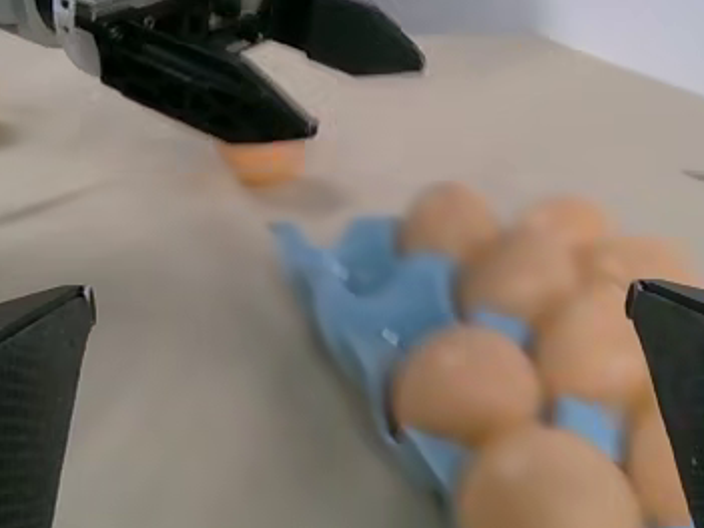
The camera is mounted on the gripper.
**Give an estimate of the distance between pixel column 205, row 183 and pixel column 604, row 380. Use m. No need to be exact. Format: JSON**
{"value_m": 0.26}

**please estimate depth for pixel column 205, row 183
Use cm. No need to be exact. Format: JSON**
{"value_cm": 42}

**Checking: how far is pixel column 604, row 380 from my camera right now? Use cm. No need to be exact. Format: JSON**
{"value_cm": 22}

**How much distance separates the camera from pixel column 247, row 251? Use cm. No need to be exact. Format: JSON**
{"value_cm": 36}

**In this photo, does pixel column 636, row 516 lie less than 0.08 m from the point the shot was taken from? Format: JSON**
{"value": false}

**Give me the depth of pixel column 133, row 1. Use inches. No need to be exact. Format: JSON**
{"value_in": 11}

